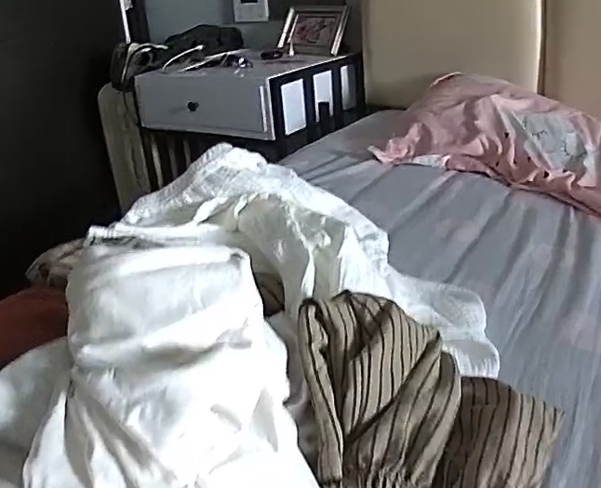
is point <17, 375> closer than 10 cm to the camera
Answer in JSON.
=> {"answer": false}
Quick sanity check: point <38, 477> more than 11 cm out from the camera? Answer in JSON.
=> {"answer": true}
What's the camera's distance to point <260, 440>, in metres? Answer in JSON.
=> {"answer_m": 0.245}
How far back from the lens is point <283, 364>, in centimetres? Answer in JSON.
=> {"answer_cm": 25.4}
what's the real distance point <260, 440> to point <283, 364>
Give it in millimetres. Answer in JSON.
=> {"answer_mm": 36}
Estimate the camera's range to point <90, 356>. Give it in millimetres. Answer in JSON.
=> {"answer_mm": 218}
